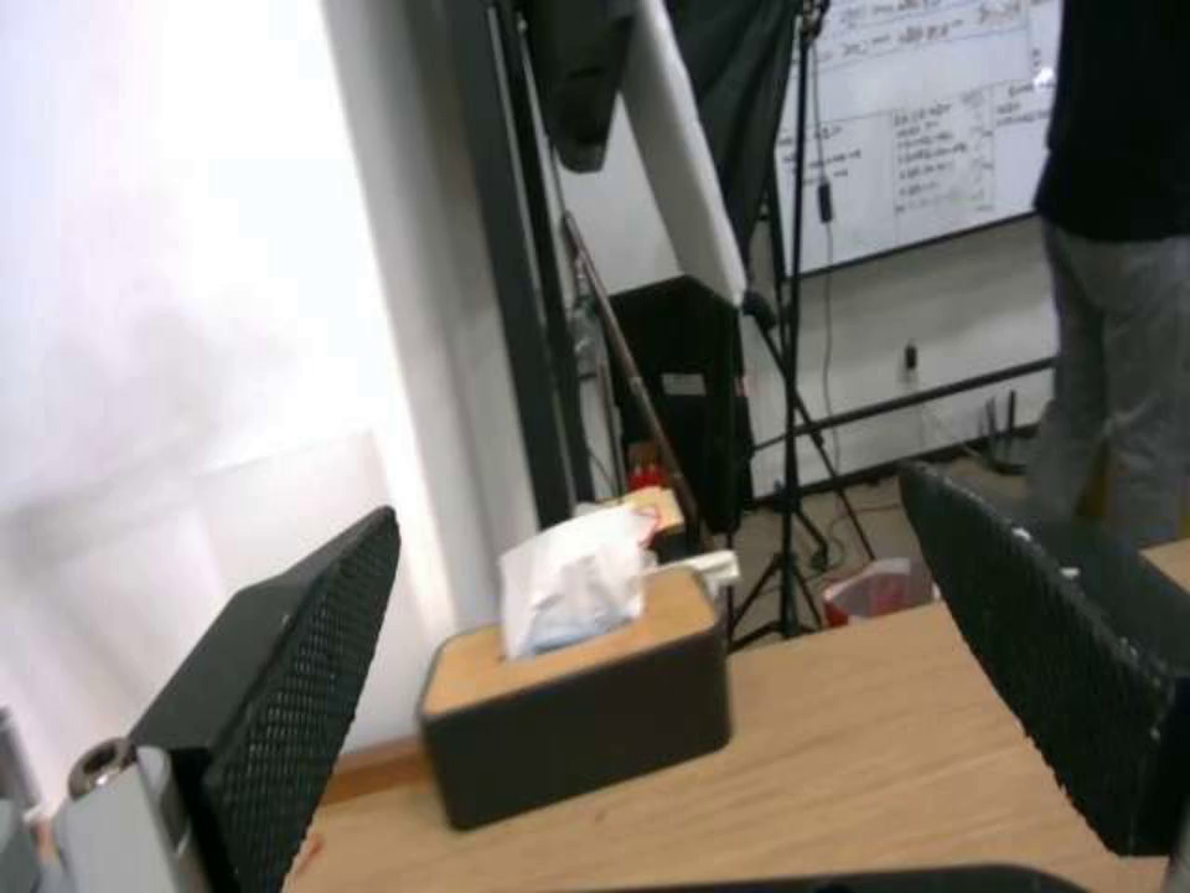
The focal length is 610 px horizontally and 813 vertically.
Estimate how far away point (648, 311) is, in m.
2.40
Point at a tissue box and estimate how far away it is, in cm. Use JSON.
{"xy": [575, 708], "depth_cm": 46.3}
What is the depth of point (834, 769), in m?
0.45
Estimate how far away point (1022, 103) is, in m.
2.12
